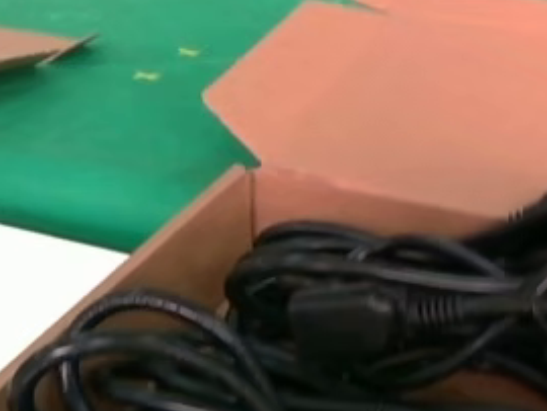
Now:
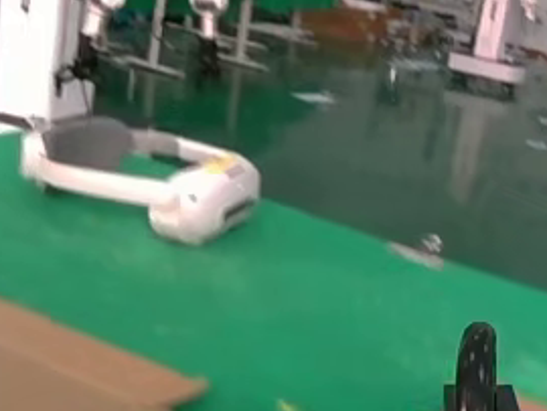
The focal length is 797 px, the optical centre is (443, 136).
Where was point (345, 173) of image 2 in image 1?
out of view
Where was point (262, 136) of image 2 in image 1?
out of view
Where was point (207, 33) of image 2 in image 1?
out of view
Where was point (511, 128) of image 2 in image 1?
out of view
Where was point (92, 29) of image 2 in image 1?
out of view
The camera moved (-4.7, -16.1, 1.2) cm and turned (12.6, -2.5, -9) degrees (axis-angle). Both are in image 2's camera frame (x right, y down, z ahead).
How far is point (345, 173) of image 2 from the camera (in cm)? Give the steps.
Match in image 1: out of view, so can't triangulate
Depth ≈ 356.8 cm
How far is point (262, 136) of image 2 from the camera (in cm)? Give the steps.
Match in image 1: out of view, so can't triangulate
Depth ≈ 388.4 cm
